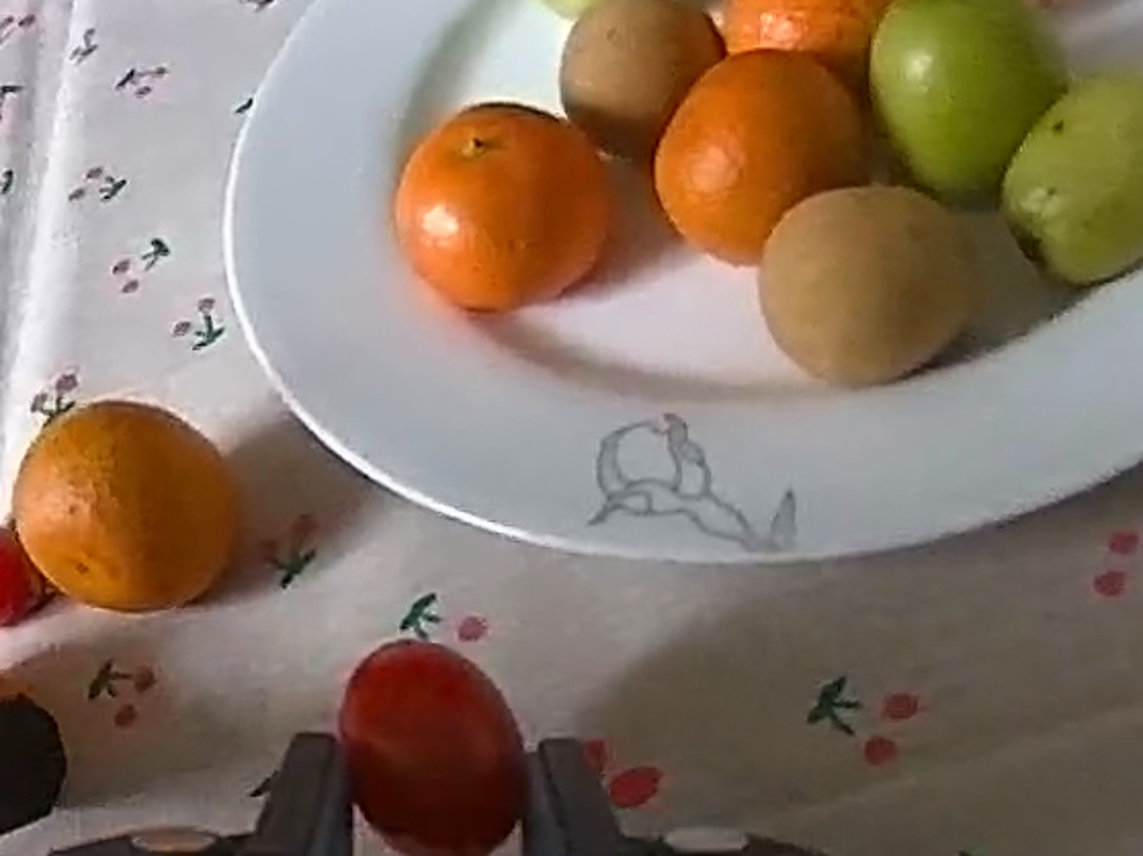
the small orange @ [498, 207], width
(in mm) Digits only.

33

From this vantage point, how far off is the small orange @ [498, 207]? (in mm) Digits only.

224

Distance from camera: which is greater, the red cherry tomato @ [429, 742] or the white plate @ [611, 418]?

white plate

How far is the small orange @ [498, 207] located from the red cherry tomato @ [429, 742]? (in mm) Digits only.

106

